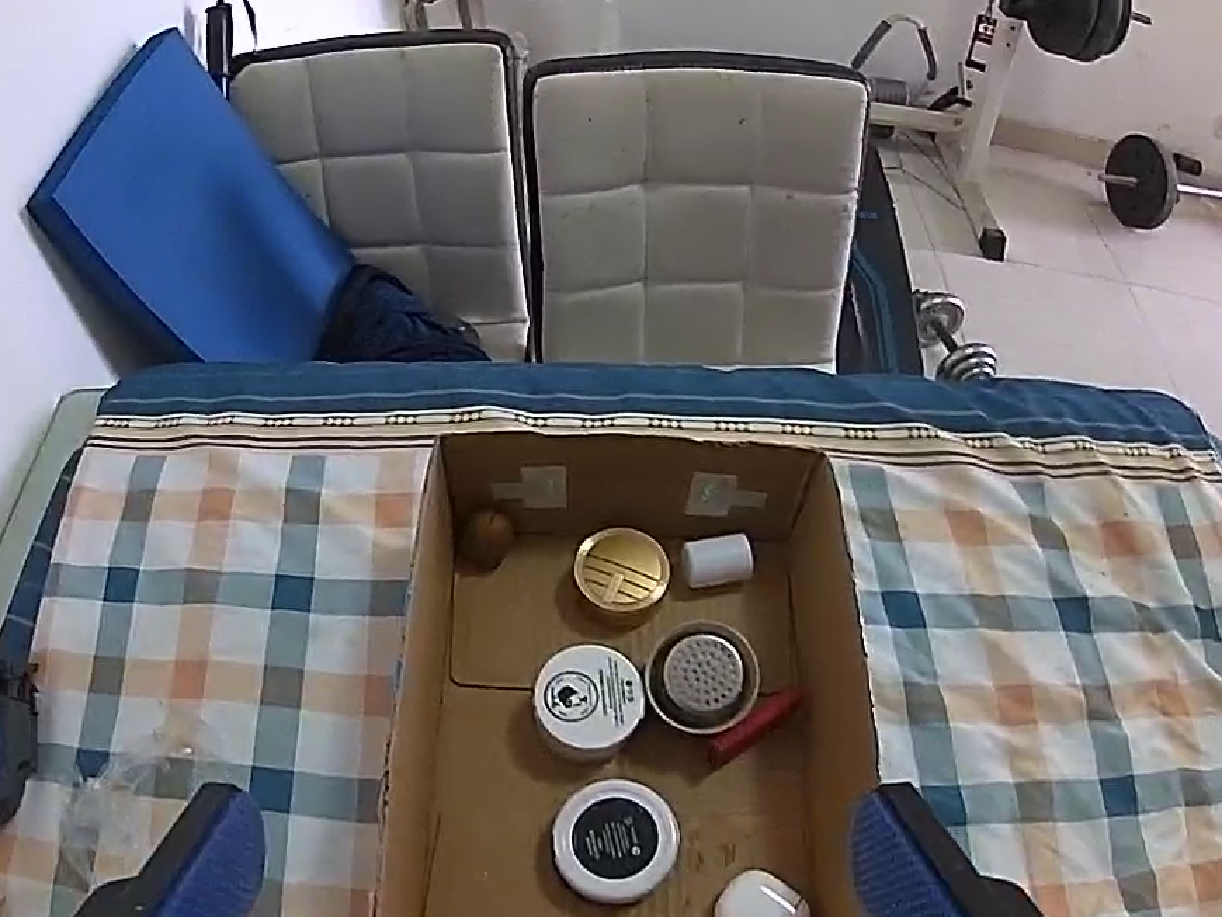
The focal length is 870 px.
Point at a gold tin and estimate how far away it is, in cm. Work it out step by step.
Position in the image: (620, 575)
Endpoints: (572, 571), (670, 571)
Size in pixels = 670 − 572 = 98 px
Actual size ≈ 6.8 cm
Depth = focal length × actual size ÷ size in pixels = 870 × 6.8 ÷ 98 = 60.4 cm
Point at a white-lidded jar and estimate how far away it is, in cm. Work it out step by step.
Position in the image: (592, 701)
Endpoints: (533, 701), (646, 701)
Size in pixels = 646 − 533 = 113 px
Actual size ≈ 7.1 cm
Depth = focal length × actual size ÷ size in pixels = 870 × 7.1 ÷ 113 = 54.7 cm
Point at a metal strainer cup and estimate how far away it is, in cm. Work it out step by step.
Position in the image: (701, 676)
Endpoints: (648, 681), (760, 681)
Size in pixels = 760 − 648 = 112 px
Actual size ≈ 7.3 cm
Depth = focal length × actual size ÷ size in pixels = 870 × 7.3 ÷ 112 = 56.7 cm
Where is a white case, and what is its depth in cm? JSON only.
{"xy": [764, 914], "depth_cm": 47.2}
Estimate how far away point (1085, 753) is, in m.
0.54
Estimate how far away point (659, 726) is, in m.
0.57
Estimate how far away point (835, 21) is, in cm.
193.8
